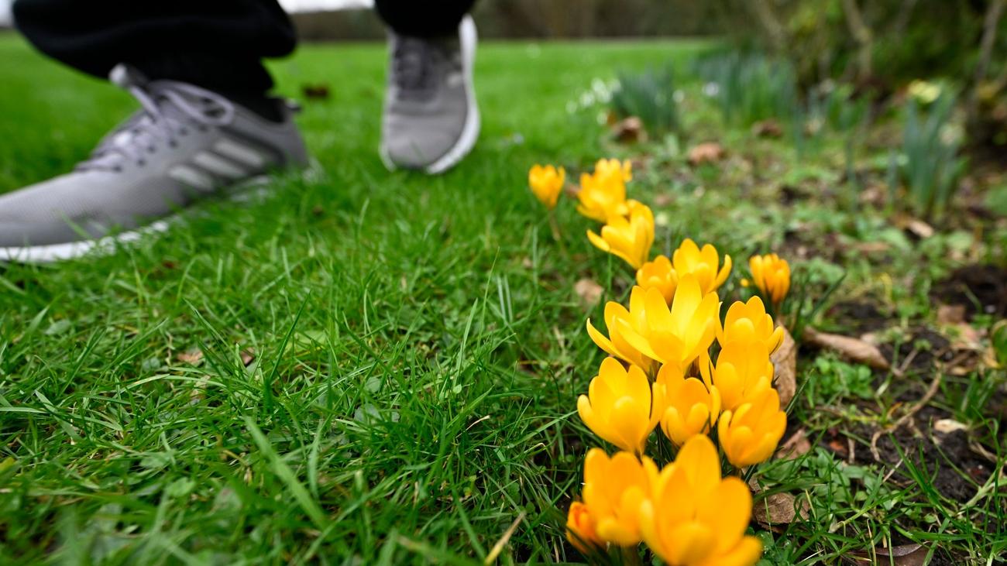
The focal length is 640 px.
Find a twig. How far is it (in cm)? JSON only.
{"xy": [907, 414], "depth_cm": 36.2}
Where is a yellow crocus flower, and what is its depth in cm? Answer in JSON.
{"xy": [699, 512], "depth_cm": 21.7}
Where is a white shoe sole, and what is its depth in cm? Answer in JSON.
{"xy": [469, 116], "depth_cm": 67.2}
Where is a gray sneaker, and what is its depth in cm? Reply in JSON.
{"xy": [429, 101], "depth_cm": 64.4}
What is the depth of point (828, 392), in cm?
37.3
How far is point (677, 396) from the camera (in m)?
0.25
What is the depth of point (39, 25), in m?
0.55
